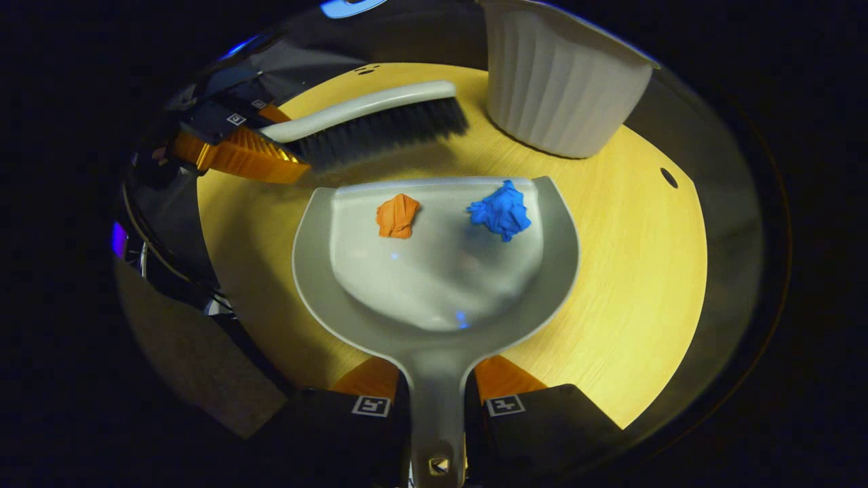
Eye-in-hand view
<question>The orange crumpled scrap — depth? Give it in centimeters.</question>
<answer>Approximately 17.1 centimeters</answer>
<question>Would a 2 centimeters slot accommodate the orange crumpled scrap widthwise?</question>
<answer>No</answer>
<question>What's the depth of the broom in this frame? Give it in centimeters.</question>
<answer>Approximately 12.0 centimeters</answer>
